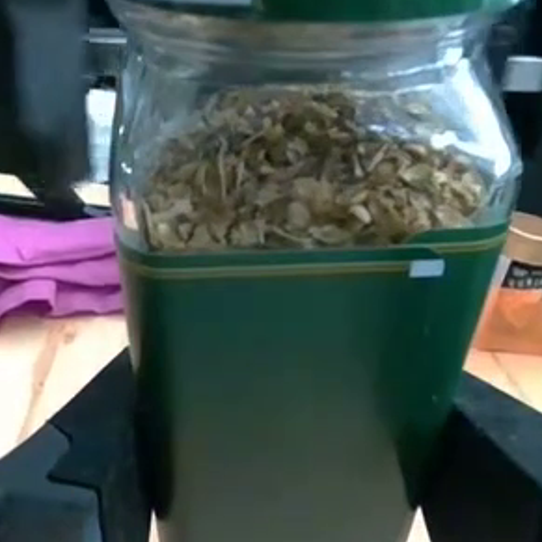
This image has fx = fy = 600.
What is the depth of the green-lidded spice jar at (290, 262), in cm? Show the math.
Physical span ≈ 4.2 cm
Endpoints: (121, 262), (494, 262)
Span in the image = 494 - 121 = 373 px
Distance = focal length * physical span / span in the image = 600 * 4.2 / 373 = 6.8 cm
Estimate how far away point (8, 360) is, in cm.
43.7
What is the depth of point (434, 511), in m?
0.089
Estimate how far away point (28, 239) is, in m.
0.525
